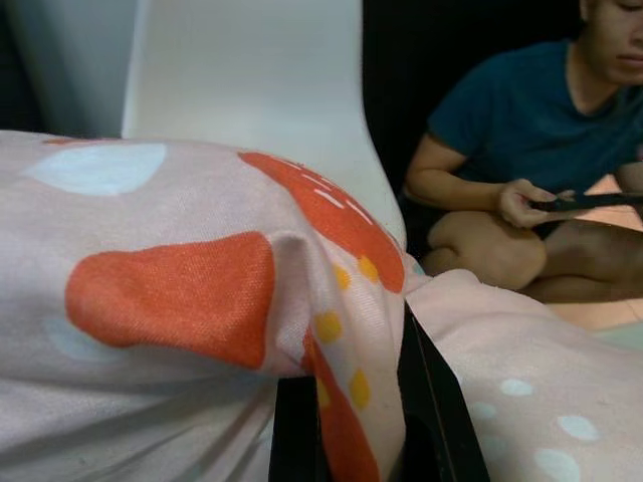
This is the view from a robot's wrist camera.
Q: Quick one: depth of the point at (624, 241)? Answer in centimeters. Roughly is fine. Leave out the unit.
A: 79
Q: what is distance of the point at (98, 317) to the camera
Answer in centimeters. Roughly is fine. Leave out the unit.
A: 6
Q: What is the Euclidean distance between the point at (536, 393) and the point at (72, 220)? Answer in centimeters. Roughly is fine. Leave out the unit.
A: 10
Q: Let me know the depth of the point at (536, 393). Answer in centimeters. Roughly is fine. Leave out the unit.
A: 9
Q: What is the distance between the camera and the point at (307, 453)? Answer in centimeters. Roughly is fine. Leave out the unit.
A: 6
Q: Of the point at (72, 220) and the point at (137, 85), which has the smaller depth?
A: point at (72, 220)
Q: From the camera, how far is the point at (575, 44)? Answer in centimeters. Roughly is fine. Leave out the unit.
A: 69
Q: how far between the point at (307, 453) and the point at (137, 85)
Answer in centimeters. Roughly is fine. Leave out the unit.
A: 65
